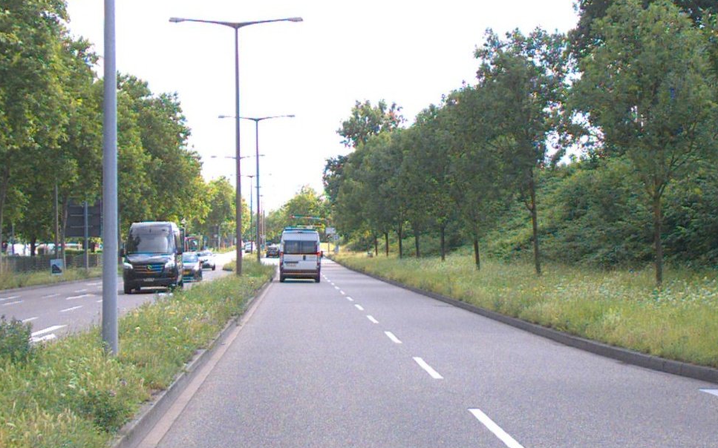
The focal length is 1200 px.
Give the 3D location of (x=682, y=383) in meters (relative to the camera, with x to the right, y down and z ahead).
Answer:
(4.04, 1.90, 14.92)

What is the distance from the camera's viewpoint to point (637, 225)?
38745 mm

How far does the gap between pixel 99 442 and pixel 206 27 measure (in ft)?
137

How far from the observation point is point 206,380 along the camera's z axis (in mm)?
14605

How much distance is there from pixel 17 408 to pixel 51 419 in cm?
29

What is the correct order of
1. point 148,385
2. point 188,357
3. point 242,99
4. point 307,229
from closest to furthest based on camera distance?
point 148,385, point 188,357, point 242,99, point 307,229

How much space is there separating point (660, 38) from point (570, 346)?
12531 mm

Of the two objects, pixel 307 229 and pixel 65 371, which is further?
pixel 307 229

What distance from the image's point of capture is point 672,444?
32.3 feet

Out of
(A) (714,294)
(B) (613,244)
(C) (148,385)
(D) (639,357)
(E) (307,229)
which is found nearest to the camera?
(C) (148,385)

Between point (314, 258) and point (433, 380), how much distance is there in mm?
45424

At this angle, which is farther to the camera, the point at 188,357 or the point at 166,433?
the point at 188,357

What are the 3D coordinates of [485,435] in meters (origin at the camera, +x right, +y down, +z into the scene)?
(1.09, 1.74, 10.31)

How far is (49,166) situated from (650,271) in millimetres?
39702

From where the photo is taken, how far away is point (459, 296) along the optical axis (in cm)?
3702

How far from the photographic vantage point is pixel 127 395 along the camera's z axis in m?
10.1

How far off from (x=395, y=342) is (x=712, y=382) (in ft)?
22.7

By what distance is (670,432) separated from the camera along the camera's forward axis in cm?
1066

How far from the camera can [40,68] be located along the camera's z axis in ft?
141

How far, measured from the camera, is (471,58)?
154 ft

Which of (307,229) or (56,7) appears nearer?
(56,7)

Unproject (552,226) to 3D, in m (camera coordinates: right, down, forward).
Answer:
(10.28, 0.15, 63.78)

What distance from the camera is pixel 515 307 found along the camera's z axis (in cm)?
2756
